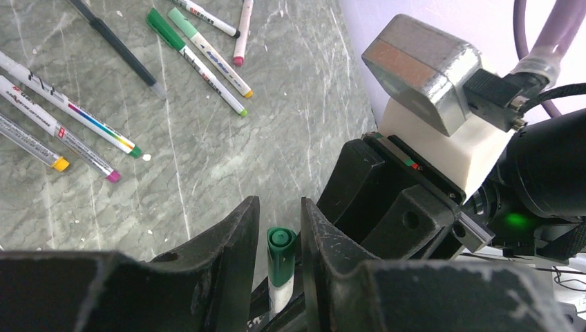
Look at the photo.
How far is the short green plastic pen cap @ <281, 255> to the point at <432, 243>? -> It's about 0.068 meters.
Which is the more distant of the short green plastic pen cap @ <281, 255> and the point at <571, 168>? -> Farther: the point at <571, 168>
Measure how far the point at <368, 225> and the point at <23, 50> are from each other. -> Somewhere around 0.270 meters.
